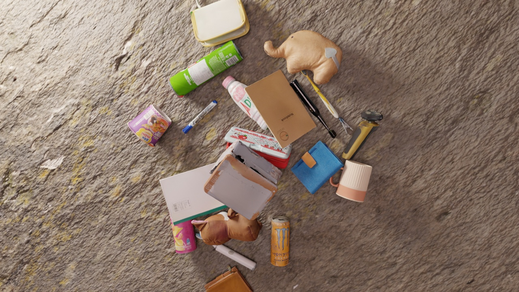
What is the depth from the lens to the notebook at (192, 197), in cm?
116.9
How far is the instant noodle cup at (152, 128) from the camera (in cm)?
117.2
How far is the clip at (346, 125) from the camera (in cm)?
111.6
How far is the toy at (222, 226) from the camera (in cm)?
115.7
